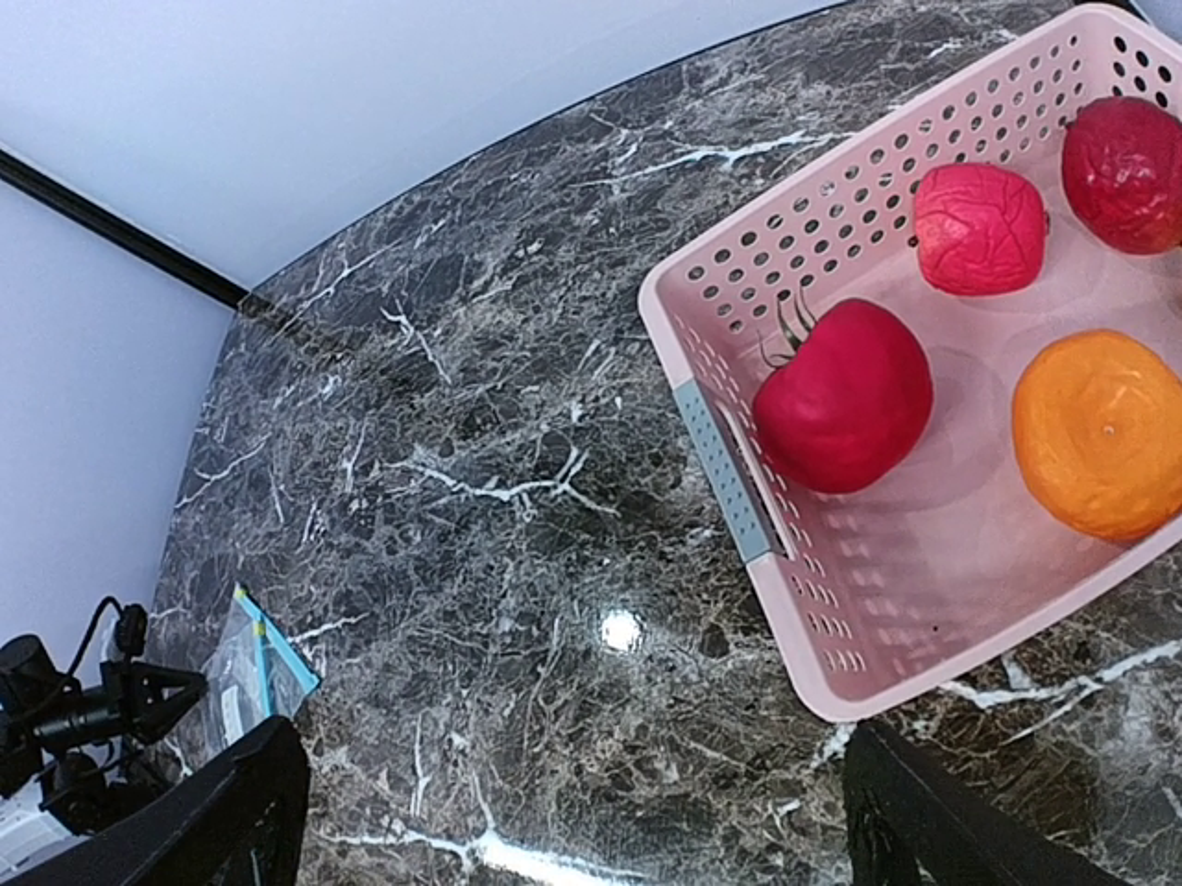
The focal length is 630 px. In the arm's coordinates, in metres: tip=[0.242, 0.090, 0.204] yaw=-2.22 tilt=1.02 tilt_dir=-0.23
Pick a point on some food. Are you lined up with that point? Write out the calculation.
Food: pixel (1097, 397)
Spot straight below the gripper: (835, 725)
Offset right in the image ≈ 0.131 m
Offset up in the image ≈ 0.094 m
Image right, in the arm's axes = (cos(yaw), sin(yaw)) = (cos(-2.22), sin(-2.22)) = (-0.605, -0.797)
Image up, in the arm's axes = (-sin(yaw), cos(yaw)) = (0.797, -0.605)
Move = offset right × image right + offset up × image up = 0.131 × (-0.605, -0.797) + 0.094 × (0.797, -0.605) = (-0.004, -0.161) m
Target = tip + move = (0.242, 0.090) + (-0.004, -0.161) = (0.238, -0.071) m
Length of the move = √((-0.004)² + (-0.161)²) = 0.161 m
Lined up (within 0.02 m)? 0.161 ≥ 0.02, so no
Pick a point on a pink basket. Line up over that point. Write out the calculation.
Pink basket: pixel (896, 586)
Spot straight below the gripper: (835, 725)
Offset right in the image ≈ 0.035 m
Offset up in the image ≈ 0.055 m
Image right, in the arm's axes = (cos(yaw), sin(yaw)) = (cos(-2.22), sin(-2.22)) = (-0.605, -0.797)
Image up, in the arm's axes = (-sin(yaw), cos(yaw)) = (0.797, -0.605)
Move = offset right × image right + offset up × image up = 0.035 × (-0.605, -0.797) + 0.055 × (0.797, -0.605) = (0.023, -0.061) m
Target = tip + move = (0.242, 0.090) + (0.023, -0.061) = (0.265, 0.029) m
Length of the move = √(0.023² + (-0.061)²) = 0.065 m
Lined up to begin with (within 0.02 m)? 0.065 ≥ 0.02, so no
